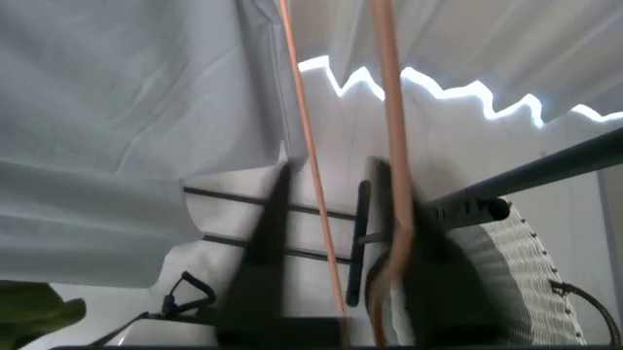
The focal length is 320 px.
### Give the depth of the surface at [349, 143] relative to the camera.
That's 44.9 inches.

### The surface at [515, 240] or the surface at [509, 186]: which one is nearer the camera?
Closer: the surface at [509, 186]

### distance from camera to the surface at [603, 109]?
The surface at [603, 109] sits about 45.0 inches away.

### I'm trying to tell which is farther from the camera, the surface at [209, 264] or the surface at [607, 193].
The surface at [607, 193], it's more distant.

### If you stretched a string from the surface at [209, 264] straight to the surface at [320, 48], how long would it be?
They're about 32.4 inches apart.

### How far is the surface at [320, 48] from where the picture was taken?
That's 42.9 inches.

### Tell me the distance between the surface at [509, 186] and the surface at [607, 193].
The distance is about 50.3 inches.

